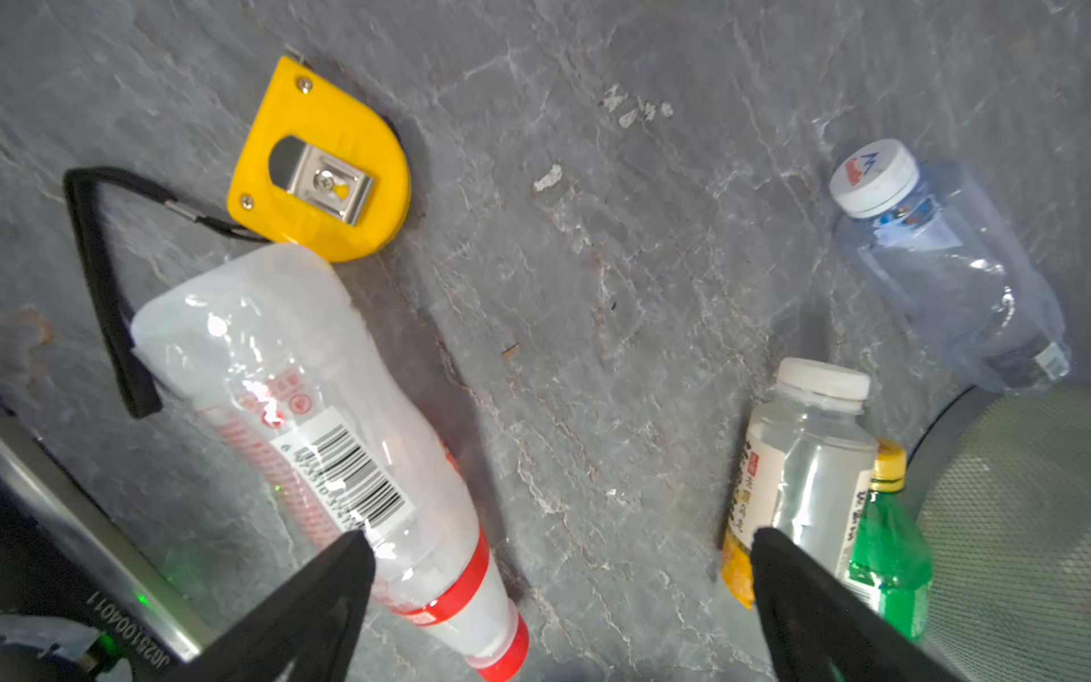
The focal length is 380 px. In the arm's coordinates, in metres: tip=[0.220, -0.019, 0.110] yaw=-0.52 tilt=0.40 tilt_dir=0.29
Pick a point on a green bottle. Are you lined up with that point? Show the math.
Green bottle: at (888, 576)
Where the gripper would land: (490, 405)
Error right in the picture ≈ 0.204 m
Error up in the picture ≈ -0.091 m
Picture right, in the arm's axes = (cos(yaw), sin(yaw)) = (cos(-0.52), sin(-0.52)) = (0.868, -0.497)
Picture up, in the arm's axes = (-sin(yaw), cos(yaw)) = (0.497, 0.868)
Move = error right × picture right + error up × picture up = 0.204 × (0.868, -0.497) + (-0.091) × (0.497, 0.868) = (0.132, -0.180) m
Target = tip + move = (0.220, -0.019) + (0.132, -0.180) = (0.352, -0.199) m
Length of the move = √(0.132² + (-0.180)²) = 0.223 m
Lined up (within 0.02 m)? 0.223 ≥ 0.02, so no
